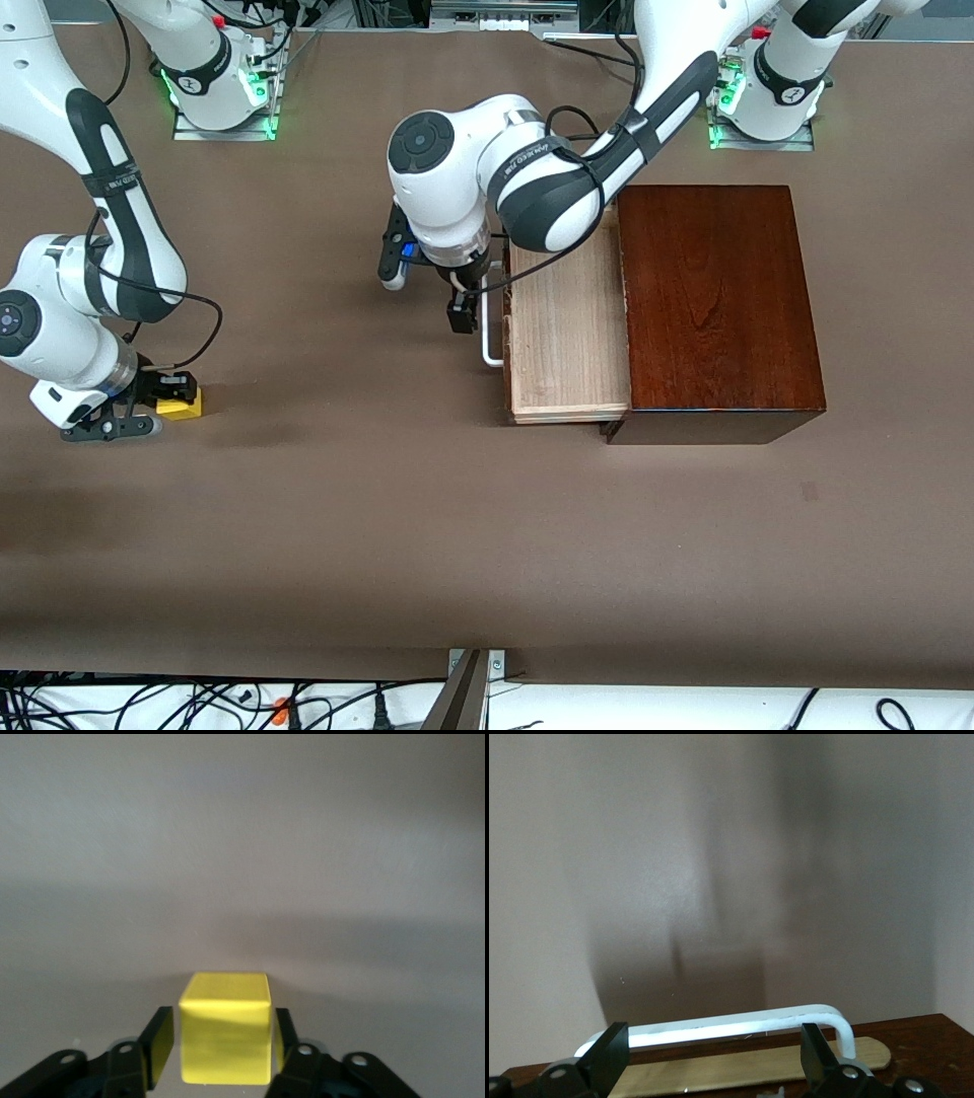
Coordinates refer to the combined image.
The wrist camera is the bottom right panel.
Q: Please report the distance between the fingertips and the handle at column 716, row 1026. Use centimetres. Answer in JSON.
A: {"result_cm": 0.3}
